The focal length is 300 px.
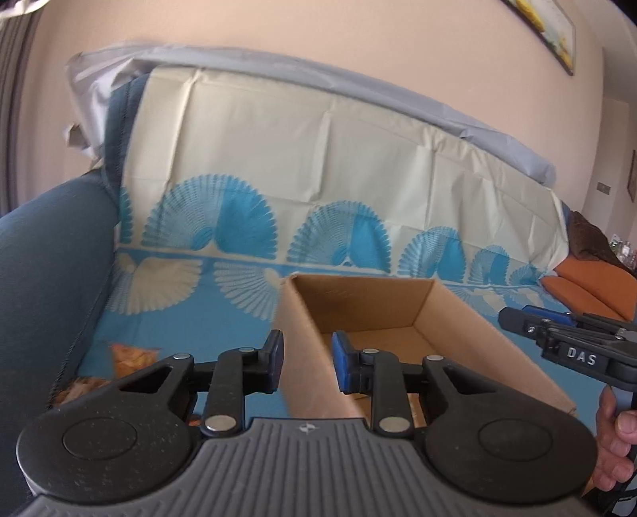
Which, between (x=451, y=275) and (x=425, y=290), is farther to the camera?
(x=451, y=275)

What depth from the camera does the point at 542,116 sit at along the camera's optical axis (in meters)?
0.931

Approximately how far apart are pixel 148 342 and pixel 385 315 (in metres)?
0.373

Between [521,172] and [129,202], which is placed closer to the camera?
[129,202]

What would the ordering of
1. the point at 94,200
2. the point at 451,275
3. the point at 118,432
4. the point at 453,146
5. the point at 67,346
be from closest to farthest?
1. the point at 118,432
2. the point at 67,346
3. the point at 94,200
4. the point at 453,146
5. the point at 451,275

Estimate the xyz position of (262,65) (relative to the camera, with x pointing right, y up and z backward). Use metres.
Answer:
(-0.100, 0.430, -0.523)

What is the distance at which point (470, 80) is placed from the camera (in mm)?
782

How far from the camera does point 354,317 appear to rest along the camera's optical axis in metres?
0.458

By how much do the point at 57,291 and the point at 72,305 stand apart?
0.038 m

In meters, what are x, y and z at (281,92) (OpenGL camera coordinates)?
(-0.059, 0.368, -0.550)

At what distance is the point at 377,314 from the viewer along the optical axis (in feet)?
1.545

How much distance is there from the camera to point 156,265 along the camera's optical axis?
0.509 m

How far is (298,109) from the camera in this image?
1.869 ft

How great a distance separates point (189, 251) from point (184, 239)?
0.99 inches

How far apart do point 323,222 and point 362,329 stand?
264mm

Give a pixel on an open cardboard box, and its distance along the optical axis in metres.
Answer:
(470,338), 0.411 metres

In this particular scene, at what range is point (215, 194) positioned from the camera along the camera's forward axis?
21.46 inches

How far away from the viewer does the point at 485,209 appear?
81.5 centimetres
